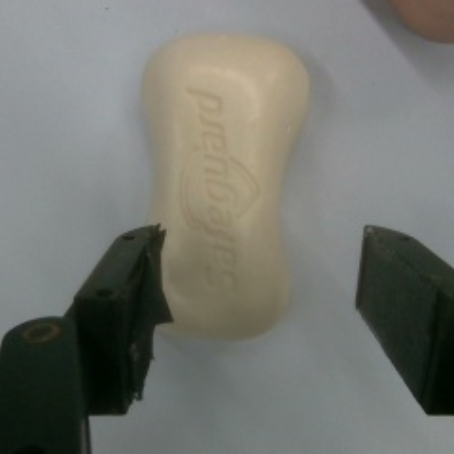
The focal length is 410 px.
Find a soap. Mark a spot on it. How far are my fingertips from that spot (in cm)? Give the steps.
Where the fingertips would meet: pixel (255, 250), depth ≈ 11.2 cm
Soap: pixel (224, 80), depth ≈ 12.2 cm
Ahead = object depth - fingertip depth = 12.2 - 11.2 = 1.0 cm
Right of the fingertips ≈ -0.8 cm
Down from the fingertips ≈ -5.0 cm
Total distance = sqrt(ahead^2 + right^2 + down^2) = sqrt(1.0^2 + (-0.8)^2 + (-5.0)^2) = 5.2 cm
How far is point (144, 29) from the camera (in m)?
0.140
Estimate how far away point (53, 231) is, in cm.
15.0
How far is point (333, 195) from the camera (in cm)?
14.7
